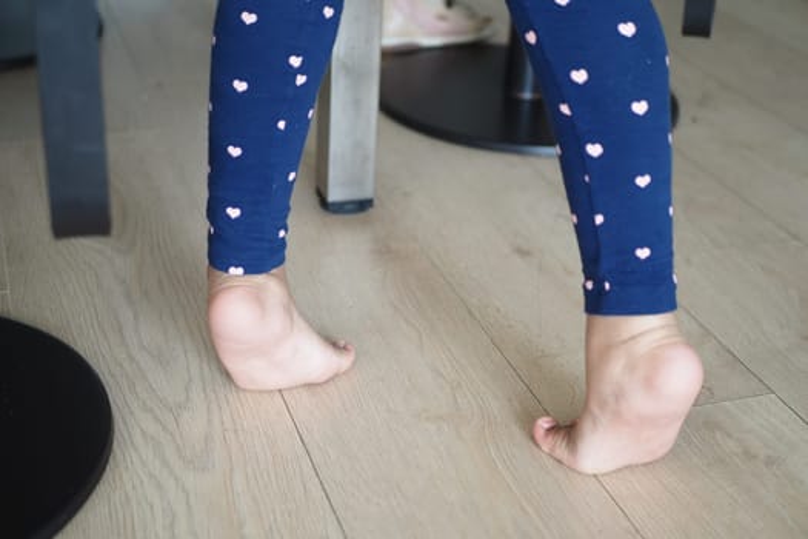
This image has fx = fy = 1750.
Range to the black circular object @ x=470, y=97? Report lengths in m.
2.46 m
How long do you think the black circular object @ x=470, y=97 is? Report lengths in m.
0.41 m
